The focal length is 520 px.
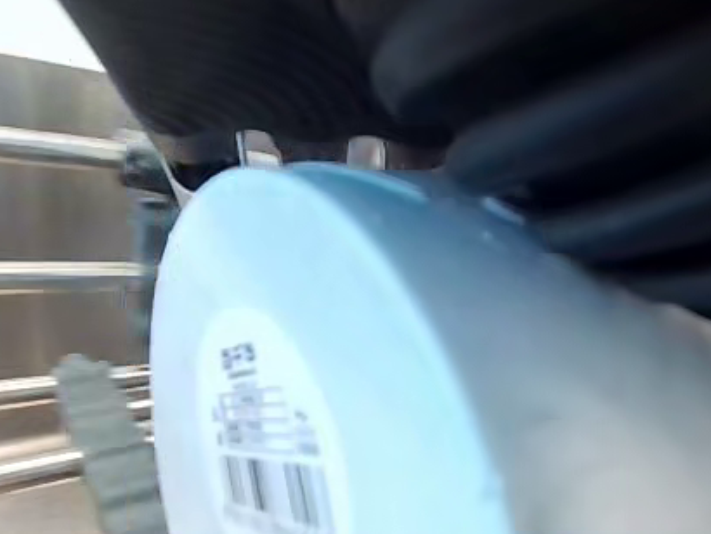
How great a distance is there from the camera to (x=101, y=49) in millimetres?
79

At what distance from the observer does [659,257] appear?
5.7 cm

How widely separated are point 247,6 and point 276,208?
2.4cm

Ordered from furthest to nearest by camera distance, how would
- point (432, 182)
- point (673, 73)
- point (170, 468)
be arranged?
point (170, 468)
point (432, 182)
point (673, 73)

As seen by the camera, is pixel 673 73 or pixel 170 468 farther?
pixel 170 468

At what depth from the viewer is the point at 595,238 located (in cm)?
5.8

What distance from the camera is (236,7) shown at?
0.067 metres

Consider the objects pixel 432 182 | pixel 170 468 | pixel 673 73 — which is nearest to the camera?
pixel 673 73

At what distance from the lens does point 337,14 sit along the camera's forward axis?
64mm

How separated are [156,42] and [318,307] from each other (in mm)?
41

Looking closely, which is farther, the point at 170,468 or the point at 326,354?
the point at 170,468

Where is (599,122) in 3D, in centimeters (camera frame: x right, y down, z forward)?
(2.5, -1.5, 5.1)

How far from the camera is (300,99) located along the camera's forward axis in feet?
0.260

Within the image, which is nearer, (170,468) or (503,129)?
(503,129)

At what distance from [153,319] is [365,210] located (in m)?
0.055

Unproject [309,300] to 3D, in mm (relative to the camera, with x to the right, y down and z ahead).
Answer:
(-5, 4, 63)

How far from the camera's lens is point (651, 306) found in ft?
0.208

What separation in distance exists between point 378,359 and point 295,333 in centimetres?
1.4

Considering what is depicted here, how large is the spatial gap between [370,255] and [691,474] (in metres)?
0.045

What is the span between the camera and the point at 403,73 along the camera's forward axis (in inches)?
2.45

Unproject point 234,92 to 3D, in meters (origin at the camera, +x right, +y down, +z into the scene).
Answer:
(-0.017, -0.025, 0.080)

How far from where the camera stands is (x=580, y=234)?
0.194 ft
